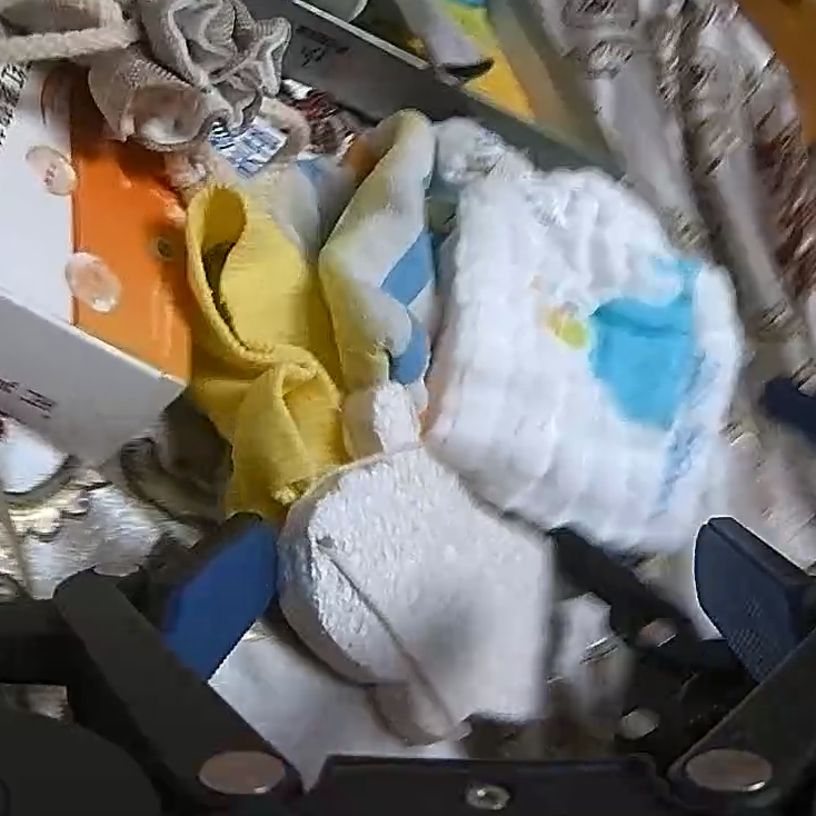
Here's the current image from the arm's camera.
If I flick the yellow cloth seen at column 258, row 316 sideways toward whichever left-or-right border of the image is farthest, does it go left or right?
Options: right | left
Answer: right
If the camera had to face away from the yellow cloth seen at column 258, row 316, which way would it rotate, left or right?
Options: right | left
Answer: right
